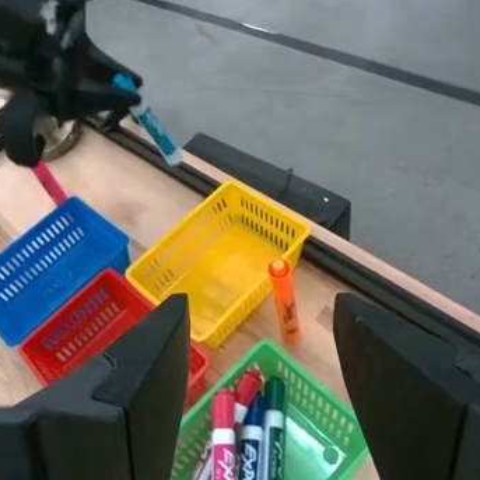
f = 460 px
[request] Suppose something hits the blue marker near (140, 111) on the side next to the pink marker near (249, 382). Does the blue marker near (140, 111) move left or right in the image?
[reply] Left.
[request] If the photo were a map with north at the top, would the blue marker near (140, 111) be north of the pink marker near (249, 382)?
[reply] Yes.
[request] If you convert top-origin pixel y to y-up coordinates using y' = height - y, which has the smaller y', the blue marker near (140, 111) or the pink marker near (249, 382)?
[reply] The pink marker.
